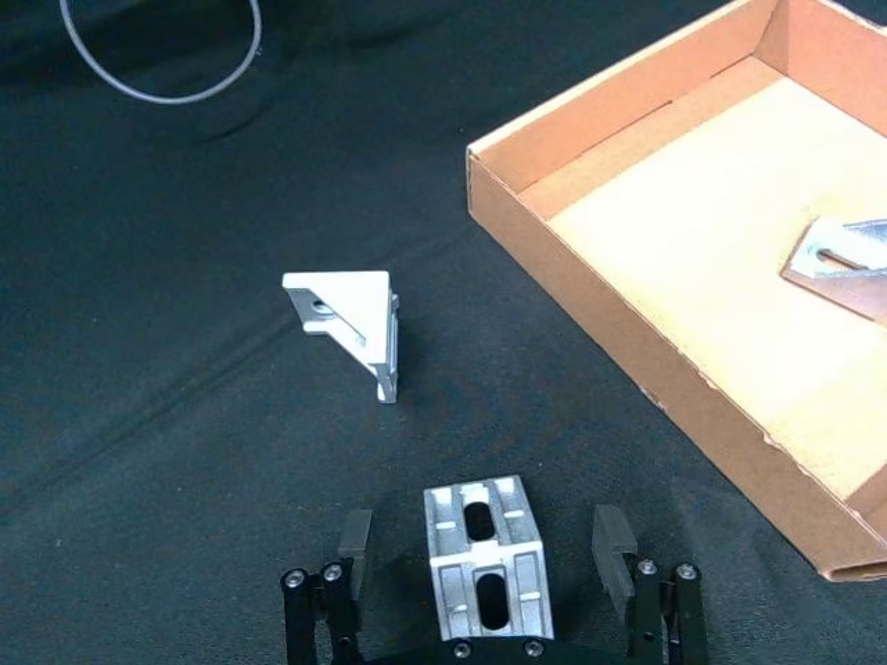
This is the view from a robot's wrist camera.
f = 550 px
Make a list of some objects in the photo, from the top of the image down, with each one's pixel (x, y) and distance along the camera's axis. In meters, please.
1. cardboard box: [663, 198], 0.257 m
2. silver metal bracket: [846, 265], 0.233 m
3. silver metal bracket: [356, 309], 0.194 m
4. silver metal bracket: [487, 554], 0.157 m

